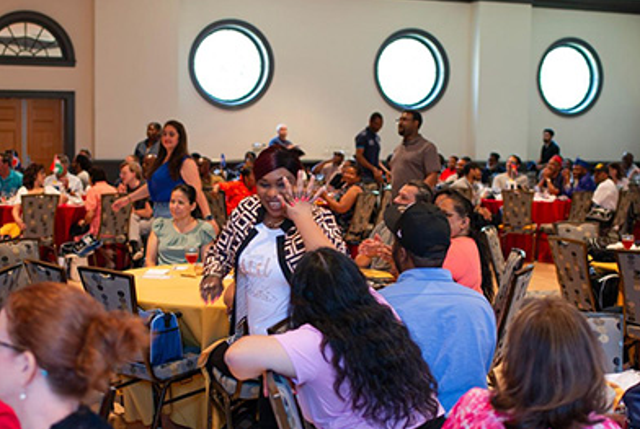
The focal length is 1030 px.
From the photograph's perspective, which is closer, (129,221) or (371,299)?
(371,299)

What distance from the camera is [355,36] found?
18447 millimetres

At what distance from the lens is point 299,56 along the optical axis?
18.0 metres

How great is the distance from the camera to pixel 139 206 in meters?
9.77

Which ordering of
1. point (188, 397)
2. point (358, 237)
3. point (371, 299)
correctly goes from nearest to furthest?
1. point (371, 299)
2. point (188, 397)
3. point (358, 237)

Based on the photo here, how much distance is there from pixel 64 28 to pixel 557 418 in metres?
14.9

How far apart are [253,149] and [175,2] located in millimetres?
2808

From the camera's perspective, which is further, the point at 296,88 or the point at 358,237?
the point at 296,88

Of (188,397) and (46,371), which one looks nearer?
(46,371)

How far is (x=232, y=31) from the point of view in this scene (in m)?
17.6

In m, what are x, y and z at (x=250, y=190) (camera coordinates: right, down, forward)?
(-0.81, -0.29, 12.07)

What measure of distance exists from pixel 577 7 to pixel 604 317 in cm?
1749

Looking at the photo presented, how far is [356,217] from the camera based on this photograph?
485 inches

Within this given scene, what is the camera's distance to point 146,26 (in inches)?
636

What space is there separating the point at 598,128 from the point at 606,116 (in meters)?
0.29

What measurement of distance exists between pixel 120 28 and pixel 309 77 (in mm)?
3599

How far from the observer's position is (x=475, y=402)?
2.48m

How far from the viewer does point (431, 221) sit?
12.0ft

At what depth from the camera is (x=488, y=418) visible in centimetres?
239

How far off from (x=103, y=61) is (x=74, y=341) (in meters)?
14.6

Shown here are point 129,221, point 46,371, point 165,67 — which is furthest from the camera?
point 165,67

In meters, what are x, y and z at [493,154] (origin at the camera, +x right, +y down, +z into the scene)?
(2.99, -1.04, 17.96)

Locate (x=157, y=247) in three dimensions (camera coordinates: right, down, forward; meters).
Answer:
(-1.07, 0.22, 6.79)
